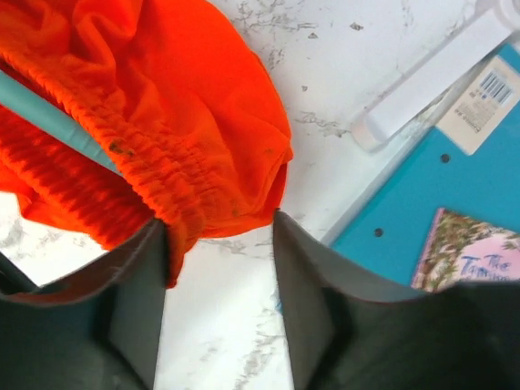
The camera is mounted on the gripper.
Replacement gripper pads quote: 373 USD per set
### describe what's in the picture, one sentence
A dark two-fingered gripper is over bunched-up orange fabric on a white speckled surface, with a white tube-like object and a flat blue item with a barcode label to the right.

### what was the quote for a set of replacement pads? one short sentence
The quote was 373 USD per set.

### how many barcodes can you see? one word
One

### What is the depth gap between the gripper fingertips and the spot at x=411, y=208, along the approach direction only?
Still 0.10 metres.

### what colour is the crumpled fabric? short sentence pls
The fabric is bright orange.

